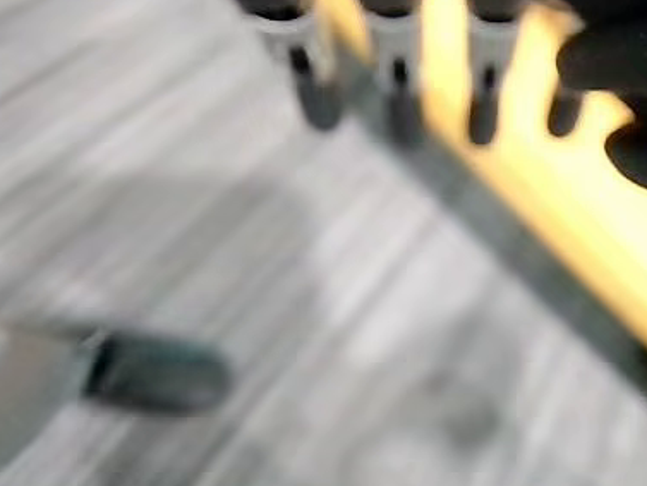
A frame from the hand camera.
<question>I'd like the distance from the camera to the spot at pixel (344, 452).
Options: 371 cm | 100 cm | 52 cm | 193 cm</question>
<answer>52 cm</answer>
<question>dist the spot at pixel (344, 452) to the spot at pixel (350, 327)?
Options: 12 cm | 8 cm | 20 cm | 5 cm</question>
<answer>12 cm</answer>
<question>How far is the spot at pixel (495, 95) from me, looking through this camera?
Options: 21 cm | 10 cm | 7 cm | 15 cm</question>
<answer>15 cm</answer>
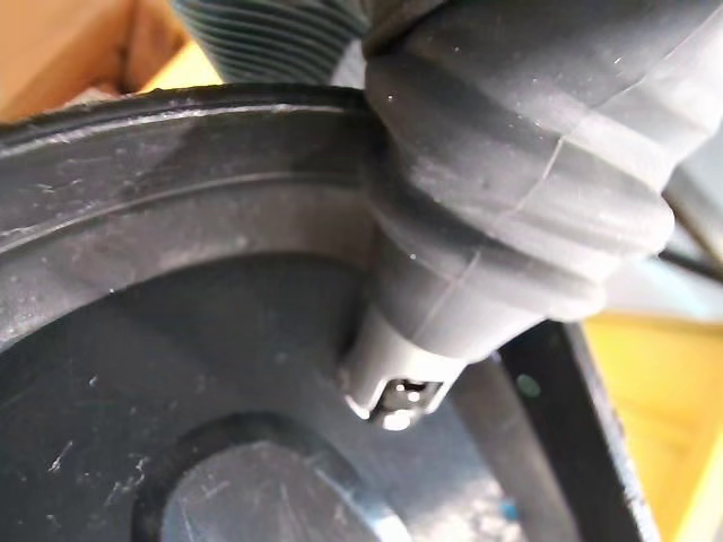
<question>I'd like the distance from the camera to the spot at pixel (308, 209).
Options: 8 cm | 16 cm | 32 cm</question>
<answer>8 cm</answer>
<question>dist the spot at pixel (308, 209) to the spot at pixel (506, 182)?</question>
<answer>5 cm</answer>
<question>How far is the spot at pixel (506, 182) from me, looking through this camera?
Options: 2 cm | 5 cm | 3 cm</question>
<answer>5 cm</answer>
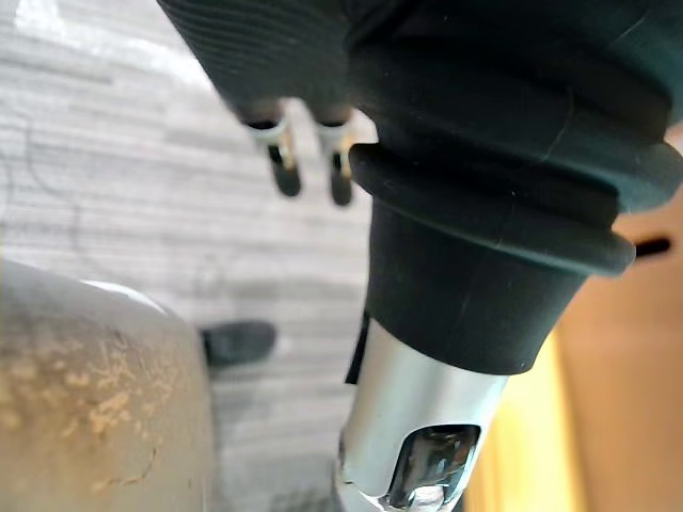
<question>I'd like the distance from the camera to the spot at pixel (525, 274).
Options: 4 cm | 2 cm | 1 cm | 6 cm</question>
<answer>6 cm</answer>
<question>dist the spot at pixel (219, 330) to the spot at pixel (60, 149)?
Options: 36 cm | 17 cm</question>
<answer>36 cm</answer>
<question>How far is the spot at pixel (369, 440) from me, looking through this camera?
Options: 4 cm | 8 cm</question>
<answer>8 cm</answer>
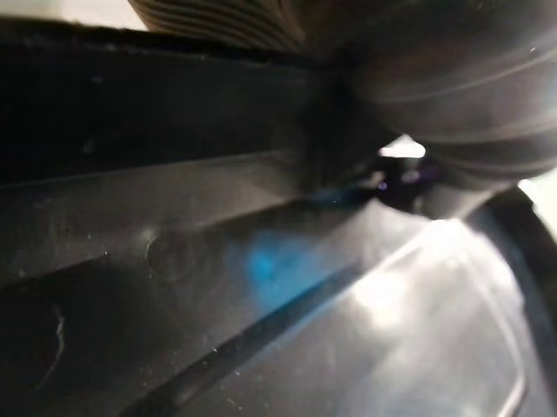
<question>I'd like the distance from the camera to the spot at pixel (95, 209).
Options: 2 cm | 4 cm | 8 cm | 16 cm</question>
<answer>8 cm</answer>
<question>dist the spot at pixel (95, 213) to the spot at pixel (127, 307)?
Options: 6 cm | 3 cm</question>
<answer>3 cm</answer>
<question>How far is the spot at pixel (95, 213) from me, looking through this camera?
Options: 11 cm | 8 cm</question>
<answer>8 cm</answer>
